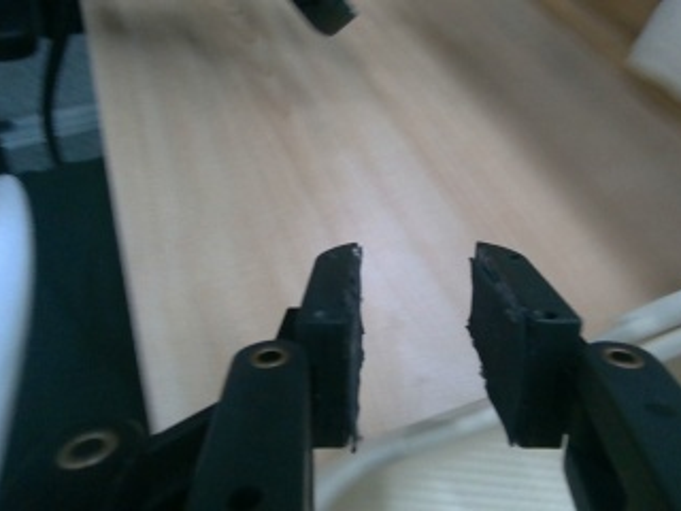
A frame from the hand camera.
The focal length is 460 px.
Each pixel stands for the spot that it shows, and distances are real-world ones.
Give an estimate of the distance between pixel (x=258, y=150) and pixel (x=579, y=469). approx. 22.4 cm
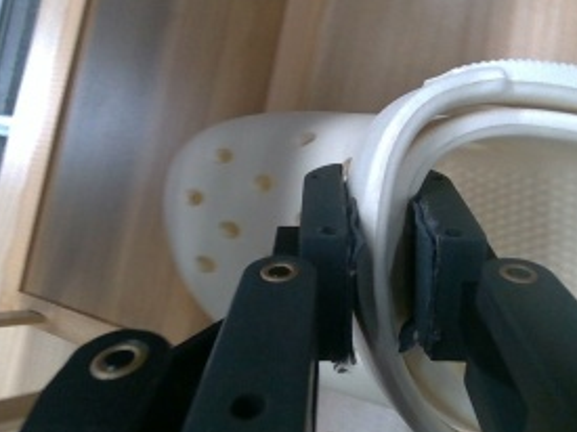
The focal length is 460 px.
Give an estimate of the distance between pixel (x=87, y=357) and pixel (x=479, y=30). approx. 23.1 cm
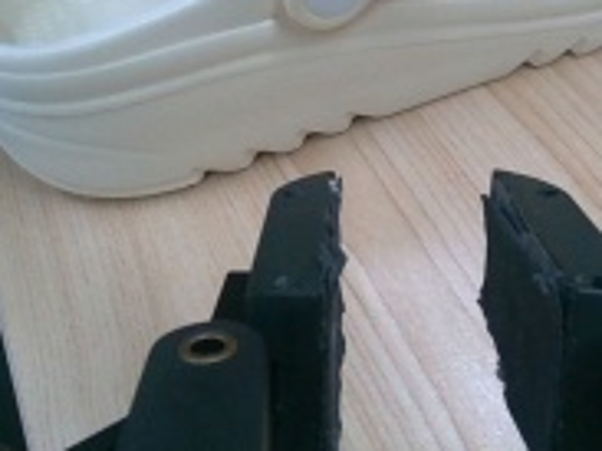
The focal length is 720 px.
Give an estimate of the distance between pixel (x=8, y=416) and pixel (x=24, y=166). approx. 10.0 cm
